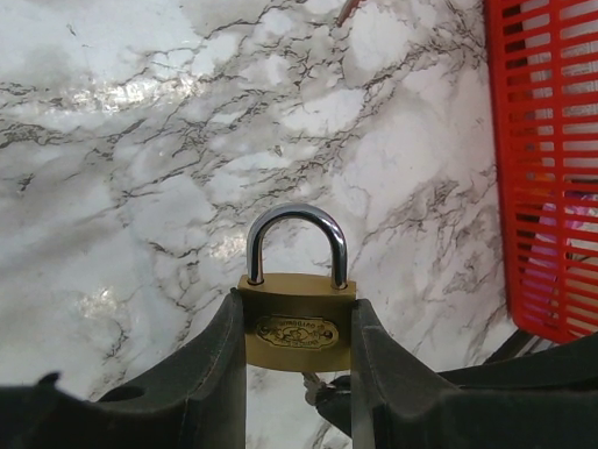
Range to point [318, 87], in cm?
29.2 cm

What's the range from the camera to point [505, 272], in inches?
19.2 in

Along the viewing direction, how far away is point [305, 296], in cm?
13.6 cm

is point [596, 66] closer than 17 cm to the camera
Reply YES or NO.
NO

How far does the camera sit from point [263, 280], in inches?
5.7 in

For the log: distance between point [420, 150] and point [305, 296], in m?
0.266 m

